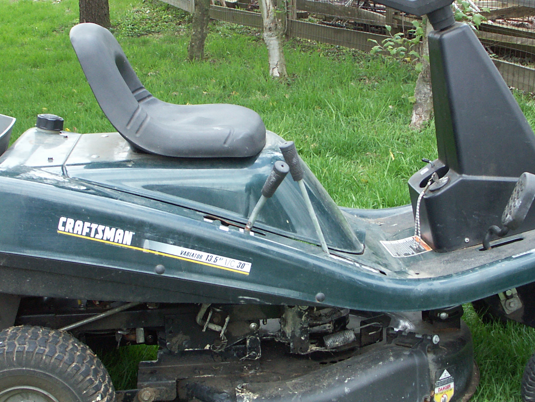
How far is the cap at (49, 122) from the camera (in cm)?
203.9
